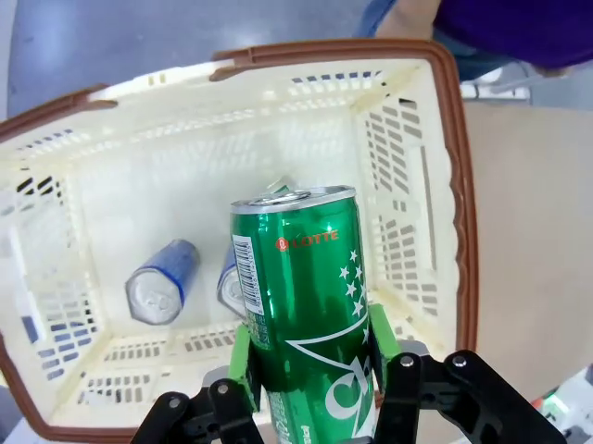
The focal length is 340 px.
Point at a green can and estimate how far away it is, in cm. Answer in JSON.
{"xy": [306, 306], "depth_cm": 10.6}
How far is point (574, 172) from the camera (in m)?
0.452
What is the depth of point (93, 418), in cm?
21.7
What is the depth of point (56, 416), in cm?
21.0
